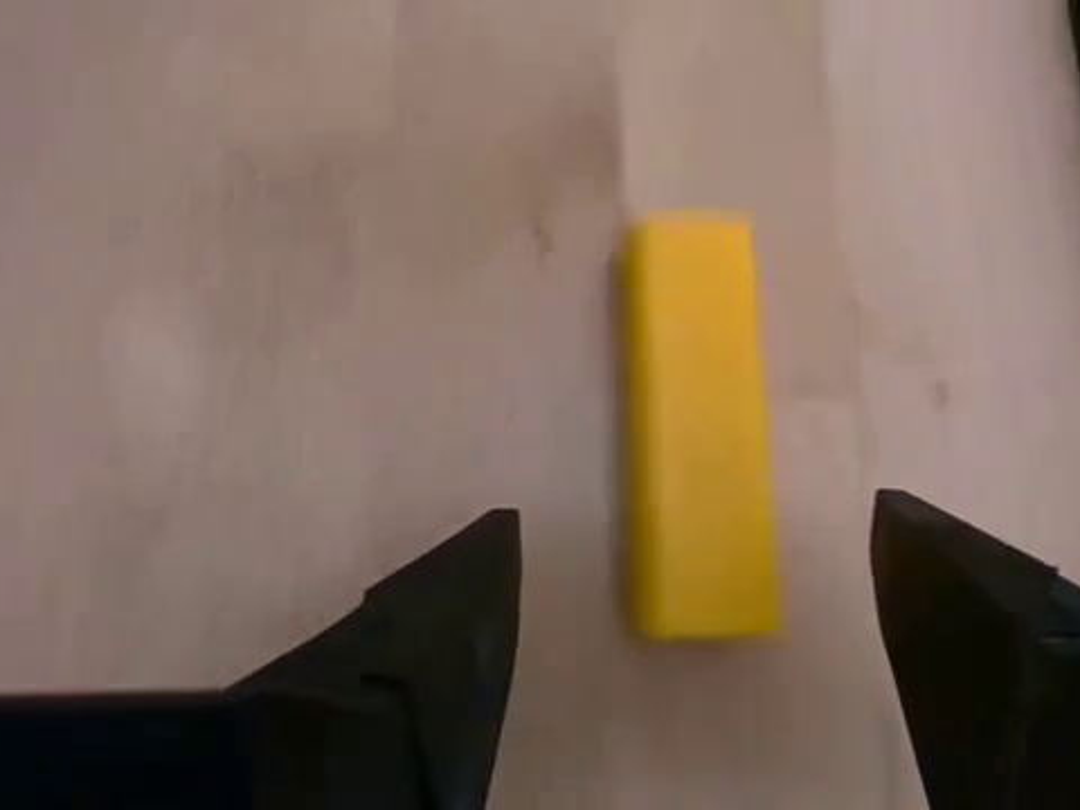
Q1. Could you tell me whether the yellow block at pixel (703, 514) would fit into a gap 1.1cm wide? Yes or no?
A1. No.

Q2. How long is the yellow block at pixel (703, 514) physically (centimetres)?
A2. 7.6

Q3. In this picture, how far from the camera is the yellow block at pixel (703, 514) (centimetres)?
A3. 12.3

